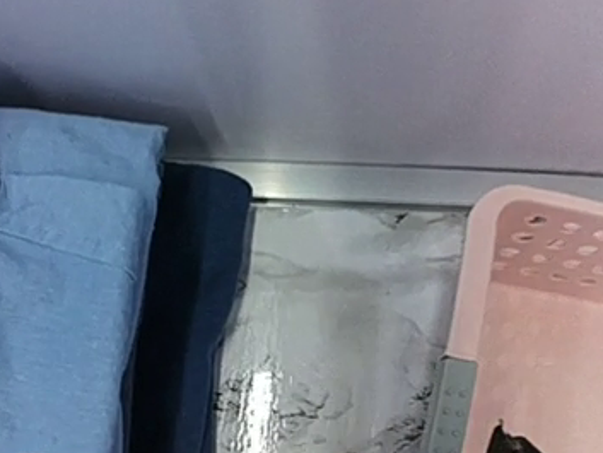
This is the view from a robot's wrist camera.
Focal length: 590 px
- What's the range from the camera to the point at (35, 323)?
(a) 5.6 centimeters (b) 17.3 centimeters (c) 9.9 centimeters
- b
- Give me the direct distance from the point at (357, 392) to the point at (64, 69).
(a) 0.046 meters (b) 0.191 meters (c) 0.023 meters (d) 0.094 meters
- b
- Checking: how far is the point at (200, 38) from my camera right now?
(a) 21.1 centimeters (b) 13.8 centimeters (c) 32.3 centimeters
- a
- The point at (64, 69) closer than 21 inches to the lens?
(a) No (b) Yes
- b
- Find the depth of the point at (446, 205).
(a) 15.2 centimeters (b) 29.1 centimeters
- b
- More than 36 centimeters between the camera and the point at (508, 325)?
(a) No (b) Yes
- a
